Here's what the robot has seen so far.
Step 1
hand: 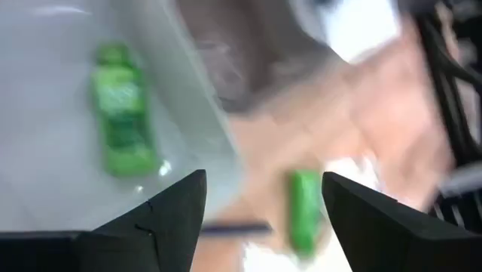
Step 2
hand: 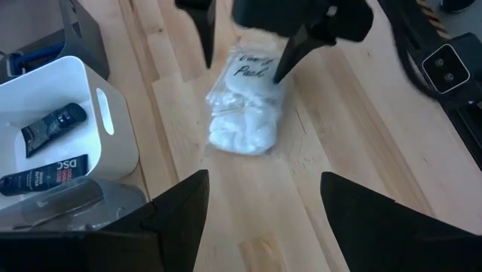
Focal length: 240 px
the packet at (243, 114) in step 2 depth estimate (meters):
0.28
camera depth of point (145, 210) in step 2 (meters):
0.07
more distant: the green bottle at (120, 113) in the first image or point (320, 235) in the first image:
point (320, 235) in the first image
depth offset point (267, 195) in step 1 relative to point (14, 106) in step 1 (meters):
0.11
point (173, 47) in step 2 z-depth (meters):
0.35
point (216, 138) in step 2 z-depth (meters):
0.28
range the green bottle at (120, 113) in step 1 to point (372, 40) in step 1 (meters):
0.28
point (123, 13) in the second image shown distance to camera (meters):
0.37
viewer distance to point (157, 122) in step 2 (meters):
0.33
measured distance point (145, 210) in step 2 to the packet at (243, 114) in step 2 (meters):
0.22
